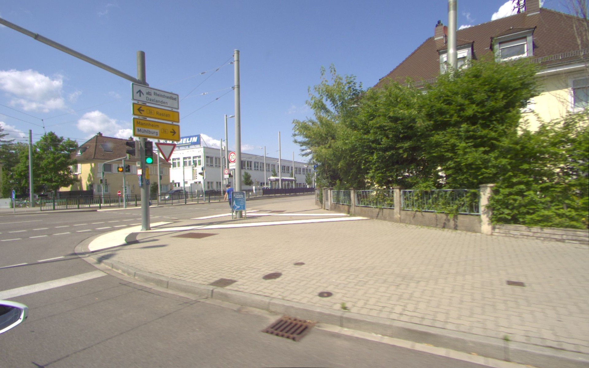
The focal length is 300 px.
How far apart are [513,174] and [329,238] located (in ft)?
15.6

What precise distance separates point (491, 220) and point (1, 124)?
3684 inches

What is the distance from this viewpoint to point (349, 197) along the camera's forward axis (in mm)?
14563

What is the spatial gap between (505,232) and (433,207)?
2079 millimetres

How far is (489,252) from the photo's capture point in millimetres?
5948

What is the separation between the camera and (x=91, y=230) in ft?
37.7

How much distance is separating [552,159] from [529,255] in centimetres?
235

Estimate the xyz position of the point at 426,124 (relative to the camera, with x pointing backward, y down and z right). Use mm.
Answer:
(-8483, -1758, 3699)

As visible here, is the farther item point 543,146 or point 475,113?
point 475,113

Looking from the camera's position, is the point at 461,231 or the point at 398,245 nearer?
the point at 398,245

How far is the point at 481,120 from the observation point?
25.6 ft

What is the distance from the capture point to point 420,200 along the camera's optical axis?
975 cm

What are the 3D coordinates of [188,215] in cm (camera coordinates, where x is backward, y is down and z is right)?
(-1720, 143, -610)

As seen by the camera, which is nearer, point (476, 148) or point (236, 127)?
point (476, 148)

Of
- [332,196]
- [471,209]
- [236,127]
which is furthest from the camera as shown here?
[332,196]

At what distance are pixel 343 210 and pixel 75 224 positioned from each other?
11.8 meters

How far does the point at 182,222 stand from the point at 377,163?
8.50 metres

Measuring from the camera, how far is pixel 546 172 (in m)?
6.66

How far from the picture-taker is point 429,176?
984cm

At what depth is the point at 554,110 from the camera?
1387 cm

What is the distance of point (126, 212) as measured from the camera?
1837 cm

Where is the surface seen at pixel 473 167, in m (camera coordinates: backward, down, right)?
(-7.83, -0.55, 4.64)

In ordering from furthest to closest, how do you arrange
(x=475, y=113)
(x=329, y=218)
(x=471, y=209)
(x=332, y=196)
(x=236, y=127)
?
(x=332, y=196) > (x=236, y=127) > (x=329, y=218) > (x=471, y=209) > (x=475, y=113)
